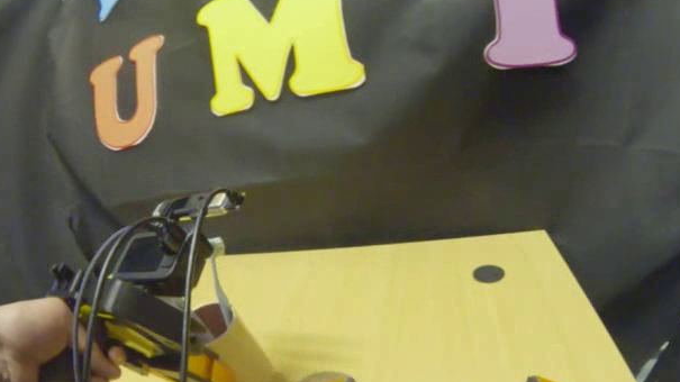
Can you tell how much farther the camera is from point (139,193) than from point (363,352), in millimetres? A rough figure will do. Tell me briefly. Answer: Roughly 426 millimeters.
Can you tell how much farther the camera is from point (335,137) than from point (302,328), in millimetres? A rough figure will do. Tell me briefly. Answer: Roughly 199 millimeters.
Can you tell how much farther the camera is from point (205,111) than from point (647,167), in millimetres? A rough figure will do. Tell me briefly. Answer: Roughly 254 millimeters.
